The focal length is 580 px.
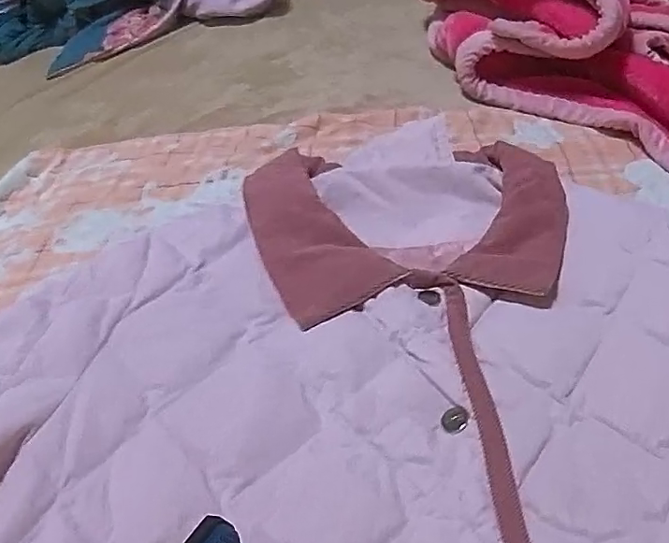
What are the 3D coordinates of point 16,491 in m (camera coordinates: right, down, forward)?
(-0.179, 0.105, 0.261)

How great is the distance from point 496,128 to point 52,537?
0.52 metres

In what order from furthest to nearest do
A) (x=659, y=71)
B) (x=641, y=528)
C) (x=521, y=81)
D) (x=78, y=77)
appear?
(x=78, y=77), (x=521, y=81), (x=659, y=71), (x=641, y=528)

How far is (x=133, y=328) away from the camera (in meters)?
0.35

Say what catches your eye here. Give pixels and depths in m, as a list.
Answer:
- pink quilted jacket [379,446]: 0.270 m
- orange checked blanket [35,210]: 0.532 m
- darker pink collar [330,258]: 0.364 m
- bright pink fleece [594,51]: 0.544 m

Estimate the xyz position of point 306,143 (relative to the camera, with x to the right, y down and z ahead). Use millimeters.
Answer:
(-30, -124, 551)

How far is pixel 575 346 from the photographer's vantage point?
0.30 meters

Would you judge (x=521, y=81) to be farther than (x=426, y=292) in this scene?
Yes

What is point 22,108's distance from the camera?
81.5 centimetres

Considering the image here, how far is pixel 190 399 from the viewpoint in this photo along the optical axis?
30.4 cm

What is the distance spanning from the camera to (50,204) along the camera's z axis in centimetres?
53.6

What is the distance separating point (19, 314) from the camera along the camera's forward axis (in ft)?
1.18

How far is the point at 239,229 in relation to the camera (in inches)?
15.86

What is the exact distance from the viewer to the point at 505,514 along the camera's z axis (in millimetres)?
232

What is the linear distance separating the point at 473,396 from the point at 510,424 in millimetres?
25

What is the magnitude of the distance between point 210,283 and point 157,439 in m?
0.12

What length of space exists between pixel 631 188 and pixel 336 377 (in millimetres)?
338

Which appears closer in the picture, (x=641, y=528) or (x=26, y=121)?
(x=641, y=528)
